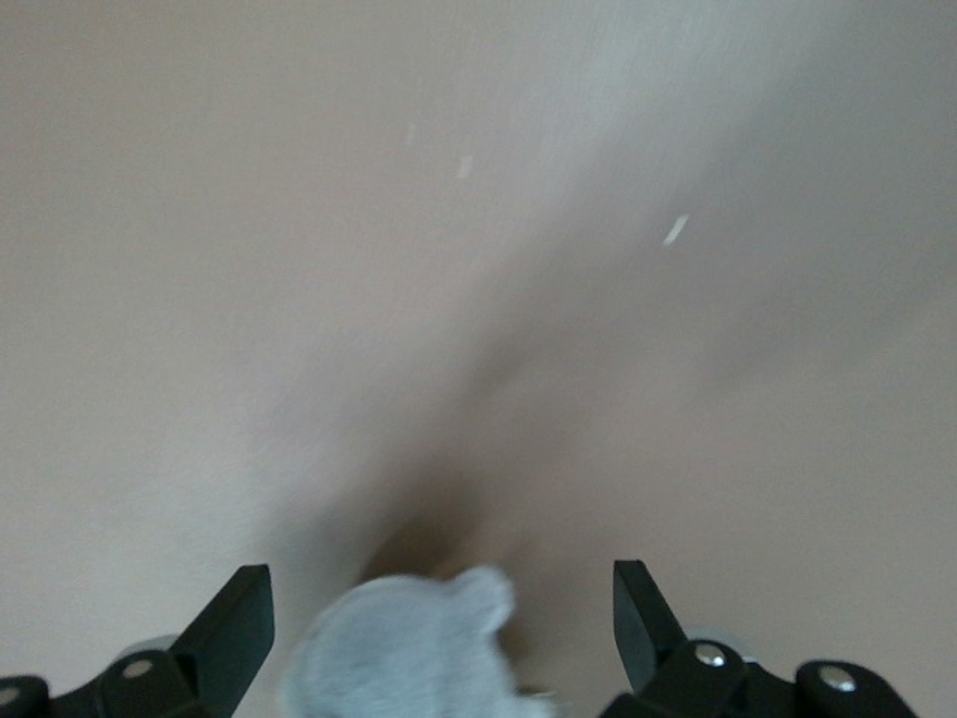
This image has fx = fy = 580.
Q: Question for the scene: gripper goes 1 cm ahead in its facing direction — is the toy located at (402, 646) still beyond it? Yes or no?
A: Yes
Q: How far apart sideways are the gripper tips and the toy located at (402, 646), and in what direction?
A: 0.017 m to the left
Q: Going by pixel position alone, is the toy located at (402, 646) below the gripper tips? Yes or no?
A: Yes
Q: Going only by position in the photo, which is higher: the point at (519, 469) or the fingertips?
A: The point at (519, 469)
